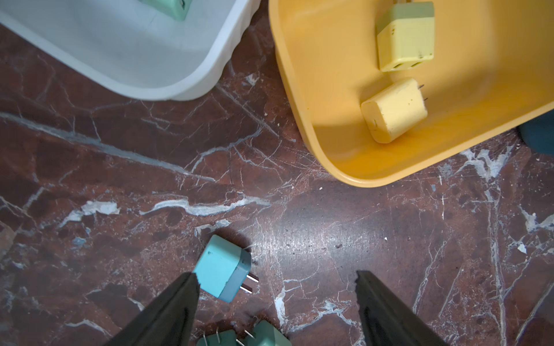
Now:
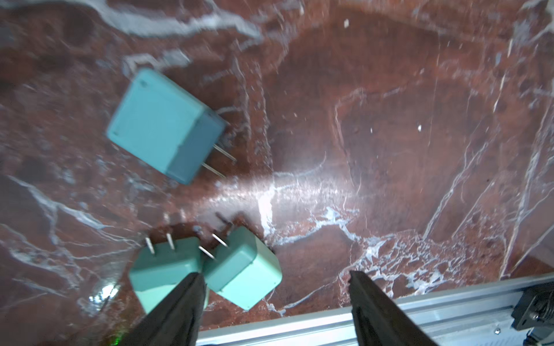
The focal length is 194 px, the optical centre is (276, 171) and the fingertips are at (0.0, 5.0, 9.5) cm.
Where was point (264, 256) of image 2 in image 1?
[281, 345]
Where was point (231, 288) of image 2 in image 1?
out of view
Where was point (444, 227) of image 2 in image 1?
[428, 308]
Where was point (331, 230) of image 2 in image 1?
[330, 318]
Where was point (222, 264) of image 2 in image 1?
out of view
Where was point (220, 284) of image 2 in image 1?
out of view
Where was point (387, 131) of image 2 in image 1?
[362, 243]
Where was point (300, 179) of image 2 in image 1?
[302, 282]
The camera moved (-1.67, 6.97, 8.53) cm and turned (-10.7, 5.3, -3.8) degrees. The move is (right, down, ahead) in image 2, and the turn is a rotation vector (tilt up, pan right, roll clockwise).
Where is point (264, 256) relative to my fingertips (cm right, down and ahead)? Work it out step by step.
Match in image 1: (281, 345)
Lens distortion: small, but non-square pixels can throw off triangulation
Depth by eye ≈ 14.3 cm
Right of the camera ≈ -0.8 cm
Down from the camera ≈ 5.8 cm
Offset = (right, down, depth) - fingertips = (-0.8, 5.8, 14.3) - (0.0, 5.0, 9.5) = (-0.8, 0.8, 4.8) cm
Between the fingers? no
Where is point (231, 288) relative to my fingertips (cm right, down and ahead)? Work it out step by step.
Match in image 1: out of view, so can't triangulate
Depth by eye ≈ 13.7 cm
Right of the camera ≈ -3.1 cm
Down from the camera ≈ 7.7 cm
Offset = (right, down, depth) - fingertips = (-3.1, 7.7, 13.7) - (0.0, 5.0, 9.5) = (-3.1, 2.7, 4.2) cm
Between the fingers? no
